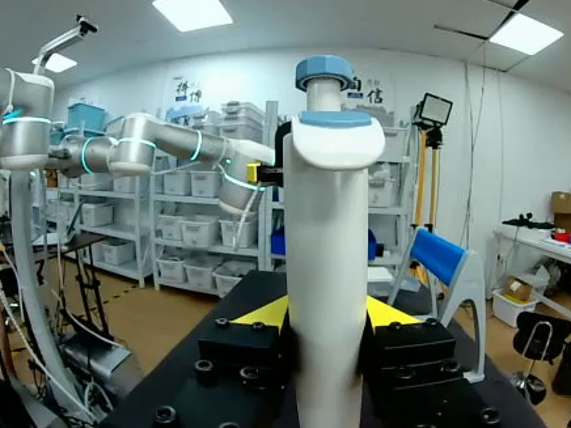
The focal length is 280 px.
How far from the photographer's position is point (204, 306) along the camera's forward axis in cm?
232.1

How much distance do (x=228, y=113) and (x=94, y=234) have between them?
242.5 cm

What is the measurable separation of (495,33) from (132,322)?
400.3 centimetres

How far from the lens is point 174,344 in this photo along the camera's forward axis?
1.69 m

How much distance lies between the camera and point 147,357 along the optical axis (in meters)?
1.47

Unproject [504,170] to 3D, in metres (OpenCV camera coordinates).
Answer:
(2.391, -0.455, 2.312)

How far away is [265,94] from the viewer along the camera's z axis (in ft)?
8.93

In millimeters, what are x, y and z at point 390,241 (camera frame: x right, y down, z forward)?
(1029, 280, 2575)

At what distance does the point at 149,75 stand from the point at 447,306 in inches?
151.13

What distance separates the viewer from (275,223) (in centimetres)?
266.3

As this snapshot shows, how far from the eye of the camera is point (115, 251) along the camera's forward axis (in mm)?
2732

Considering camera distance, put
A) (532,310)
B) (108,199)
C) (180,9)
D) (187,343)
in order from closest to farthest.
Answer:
1. (187,343)
2. (532,310)
3. (180,9)
4. (108,199)

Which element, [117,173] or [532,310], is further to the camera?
[532,310]

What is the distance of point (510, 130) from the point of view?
2.25 m

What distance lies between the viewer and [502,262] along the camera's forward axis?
7.653 feet

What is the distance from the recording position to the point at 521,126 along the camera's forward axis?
2207mm

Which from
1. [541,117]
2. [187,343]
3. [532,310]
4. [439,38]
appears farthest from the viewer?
[541,117]

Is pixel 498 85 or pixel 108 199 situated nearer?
pixel 498 85

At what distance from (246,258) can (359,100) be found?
1.94 m

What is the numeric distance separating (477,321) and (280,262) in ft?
7.65

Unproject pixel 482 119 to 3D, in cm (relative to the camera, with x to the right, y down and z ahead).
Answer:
(211.2, -102.3, 231.4)

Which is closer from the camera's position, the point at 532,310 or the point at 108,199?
the point at 532,310

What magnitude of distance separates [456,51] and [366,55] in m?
1.01
